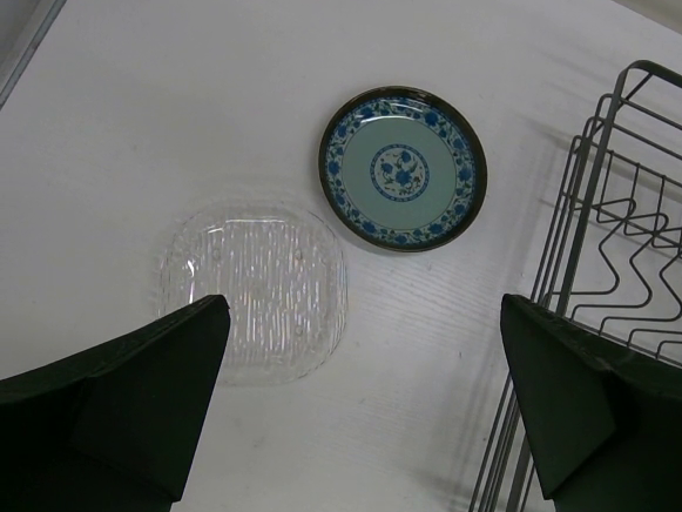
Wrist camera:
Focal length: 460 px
Would a gripper starting at the right edge of the image have more or less risk of hitting the dish rack near x=646, y=262 than one at the left edge?
More.
After flipping this image so top swaps with bottom, is the dish rack near x=646, y=262 on the right or left?
Right.
